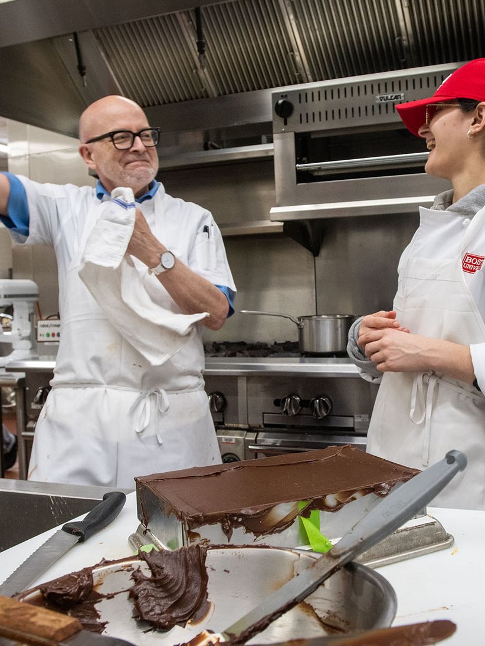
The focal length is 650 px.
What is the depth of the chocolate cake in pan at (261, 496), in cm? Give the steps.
Edge pixels: (138, 514), (419, 471)
True size ≈ 37.4 cm
Apparent size = √((419 - 138)² + (514 - 471)²) = 284 px
Distance = focal length · true size / apparent size = 650 · 37.4 / 284 = 85.6 cm
